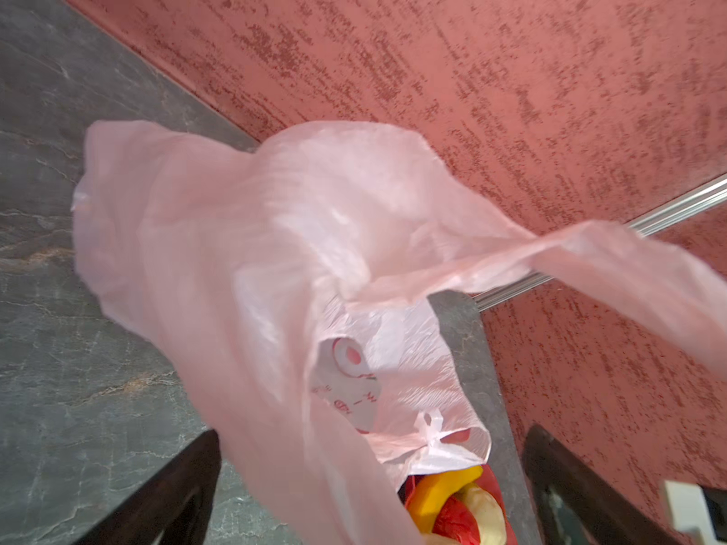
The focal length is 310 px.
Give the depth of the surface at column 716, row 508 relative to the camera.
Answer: 209 millimeters
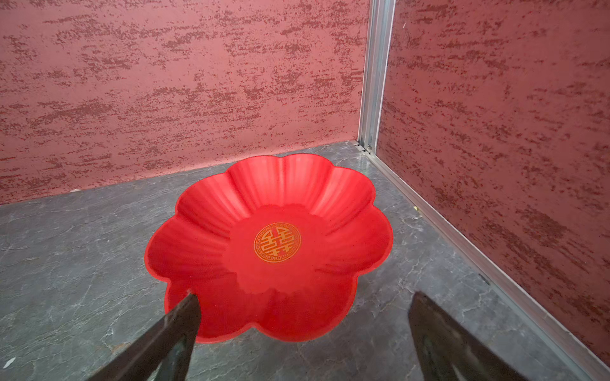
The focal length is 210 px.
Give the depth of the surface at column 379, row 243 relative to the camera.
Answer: 207 millimeters
